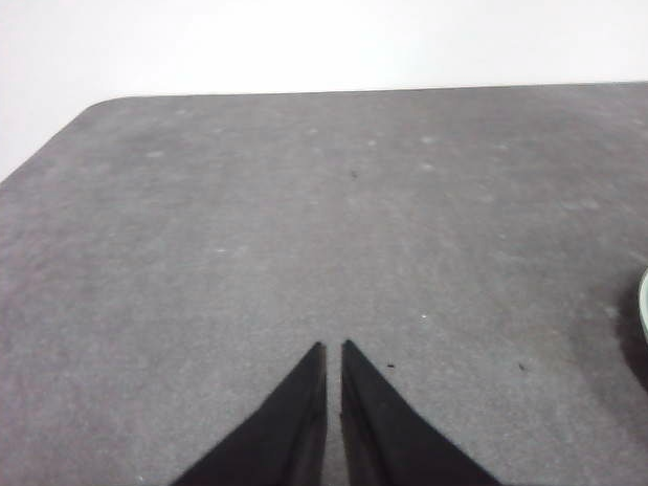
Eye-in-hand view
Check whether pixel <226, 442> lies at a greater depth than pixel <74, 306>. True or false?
false

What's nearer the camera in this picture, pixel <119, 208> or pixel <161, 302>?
pixel <161, 302>

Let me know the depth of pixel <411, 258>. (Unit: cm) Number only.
35.2

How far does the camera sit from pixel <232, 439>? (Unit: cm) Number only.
7.9

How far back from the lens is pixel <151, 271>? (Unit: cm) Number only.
34.4

